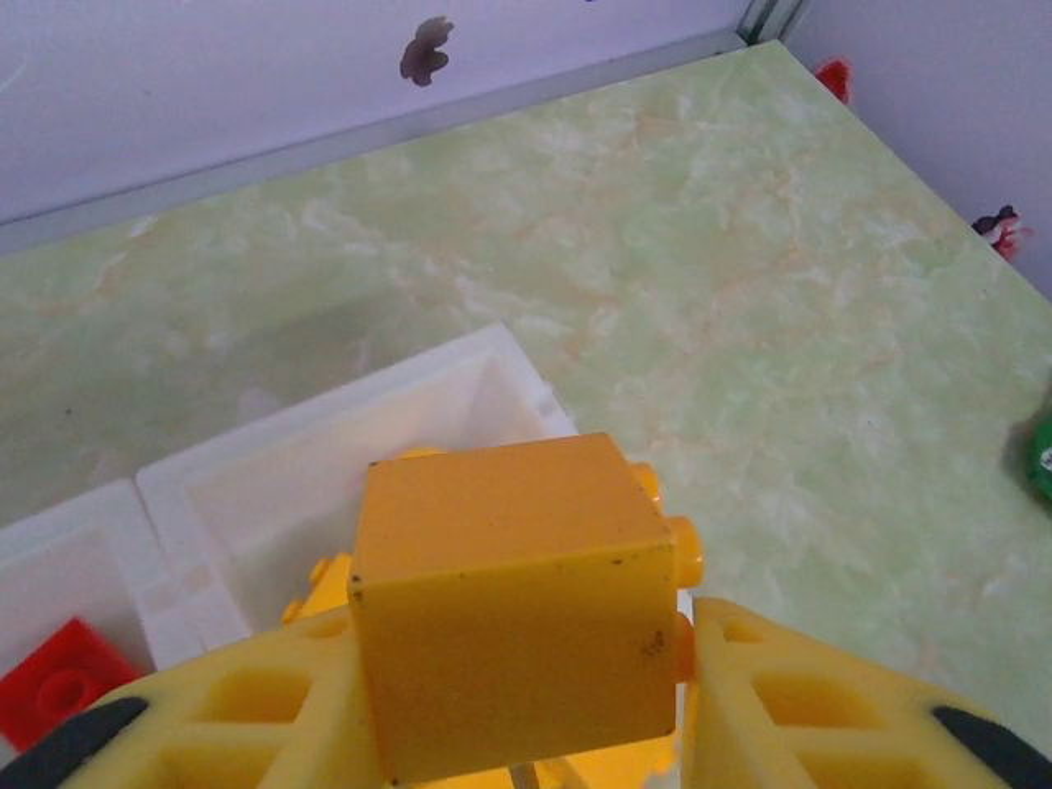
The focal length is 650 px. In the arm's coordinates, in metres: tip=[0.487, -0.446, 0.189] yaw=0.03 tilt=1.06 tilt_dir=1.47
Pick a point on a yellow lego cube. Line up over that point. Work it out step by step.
Yellow lego cube: at (513, 602)
Going straight down, the gripper lands at: (533, 595)
Gap right in the picture ≈ -0.006 m
Gap up in the picture ≈ -0.006 m
Picture right, in the arm's axes = (cos(yaw), sin(yaw)) = (cos(0.03), sin(0.03)) = (1.000, 0.030)
Picture up, in the arm's axes = (-sin(yaw), cos(yaw)) = (-0.030, 1.000)
Move = gap right × picture right + gap up × picture up = -0.006 × (1.000, 0.030) + (-0.006) × (-0.030, 1.000) = (-0.006, -0.006) m
Target = tip + move = (0.487, -0.446) + (-0.006, -0.006) = (0.481, -0.452) m
Length of the move = √((-0.006)² + (-0.006)²) = 0.008 m
Lined up before moving (within 0.02 m)? 0.008 < 0.02, so yes
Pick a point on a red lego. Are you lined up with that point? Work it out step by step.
Red lego: at (58, 682)
Going straight down, the gripper lands at: (533, 595)
Gap right in the picture ≈ -0.113 m
Gap up in the picture ≈ -0.002 m
Picture right, in the arm's axes = (cos(yaw), sin(yaw)) = (cos(0.03), sin(0.03)) = (1.000, 0.030)
Picture up, in the arm's axes = (-sin(yaw), cos(yaw)) = (-0.030, 1.000)
Move = gap right × picture right + gap up × picture up = -0.113 × (1.000, 0.030) + (-0.002) × (-0.030, 1.000) = (-0.113, -0.005) m
Target = tip + move = (0.487, -0.446) + (-0.113, -0.005) = (0.374, -0.451) m
Length of the move = √((-0.113)² + (-0.005)²) = 0.113 m
Lined up (within 0.02 m)? 0.113 ≥ 0.02, so no
